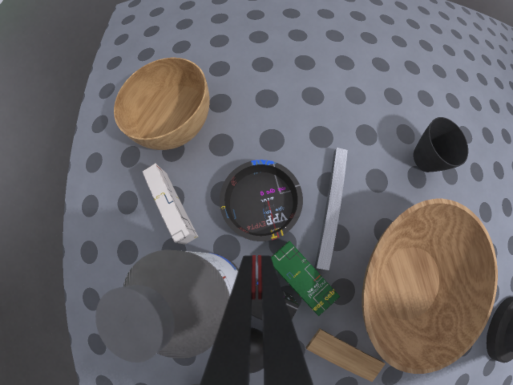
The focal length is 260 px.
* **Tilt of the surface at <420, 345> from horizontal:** 55 degrees
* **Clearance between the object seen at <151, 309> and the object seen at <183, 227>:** 1.6 cm
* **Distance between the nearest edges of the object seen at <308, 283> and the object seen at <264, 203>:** 0.7 cm
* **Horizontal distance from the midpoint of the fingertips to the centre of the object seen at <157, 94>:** 18.6 cm
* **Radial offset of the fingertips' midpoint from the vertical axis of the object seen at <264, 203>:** 5.2 cm
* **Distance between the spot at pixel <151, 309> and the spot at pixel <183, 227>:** 13.7 cm
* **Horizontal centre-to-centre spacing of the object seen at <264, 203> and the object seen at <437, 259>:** 17.8 cm
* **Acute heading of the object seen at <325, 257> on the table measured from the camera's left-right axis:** 77 degrees
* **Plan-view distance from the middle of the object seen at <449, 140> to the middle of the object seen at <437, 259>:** 14.3 cm
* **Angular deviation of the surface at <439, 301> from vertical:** 44 degrees
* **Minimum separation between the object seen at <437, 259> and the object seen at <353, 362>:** 2.9 cm
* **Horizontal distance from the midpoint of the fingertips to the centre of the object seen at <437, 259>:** 15.9 cm
